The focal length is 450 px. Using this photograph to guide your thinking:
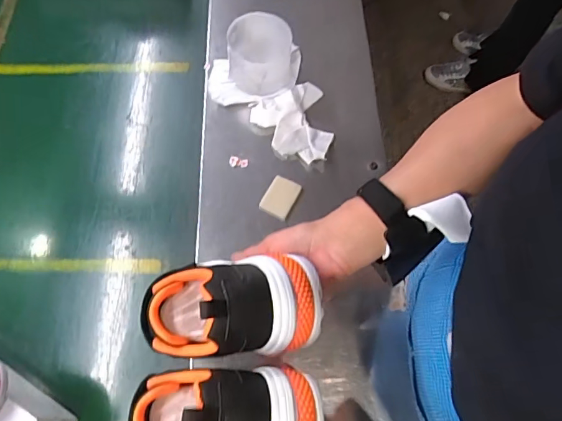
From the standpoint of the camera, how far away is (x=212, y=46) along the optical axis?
722 millimetres

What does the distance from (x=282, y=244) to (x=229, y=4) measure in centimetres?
54.2

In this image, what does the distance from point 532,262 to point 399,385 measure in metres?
0.342

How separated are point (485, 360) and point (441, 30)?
168.9 centimetres

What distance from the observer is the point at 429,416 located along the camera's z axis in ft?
1.454

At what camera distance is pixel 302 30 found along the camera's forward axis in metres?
0.736

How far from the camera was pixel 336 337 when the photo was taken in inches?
21.58

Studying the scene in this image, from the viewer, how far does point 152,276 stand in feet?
1.972

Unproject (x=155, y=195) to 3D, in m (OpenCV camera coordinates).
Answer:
(-0.183, -0.022, 0.657)

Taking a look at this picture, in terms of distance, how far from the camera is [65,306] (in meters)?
0.581

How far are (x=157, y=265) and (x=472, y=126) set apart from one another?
429 mm

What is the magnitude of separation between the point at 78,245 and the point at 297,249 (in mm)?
372

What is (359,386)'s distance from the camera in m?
0.526

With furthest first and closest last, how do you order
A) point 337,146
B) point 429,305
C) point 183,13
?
point 183,13 → point 337,146 → point 429,305

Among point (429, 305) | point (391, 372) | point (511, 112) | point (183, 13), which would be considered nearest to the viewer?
point (511, 112)

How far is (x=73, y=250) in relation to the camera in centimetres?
61.8

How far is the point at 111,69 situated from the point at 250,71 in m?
0.271

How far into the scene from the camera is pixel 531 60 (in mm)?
1267

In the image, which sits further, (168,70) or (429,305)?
(168,70)

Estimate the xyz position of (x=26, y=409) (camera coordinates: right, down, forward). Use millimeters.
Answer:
(-246, 192, 439)

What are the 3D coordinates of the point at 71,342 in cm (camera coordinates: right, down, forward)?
(-26.4, 16.7, 57.0)

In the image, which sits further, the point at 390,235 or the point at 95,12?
the point at 95,12

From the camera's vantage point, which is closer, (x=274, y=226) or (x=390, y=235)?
(x=390, y=235)
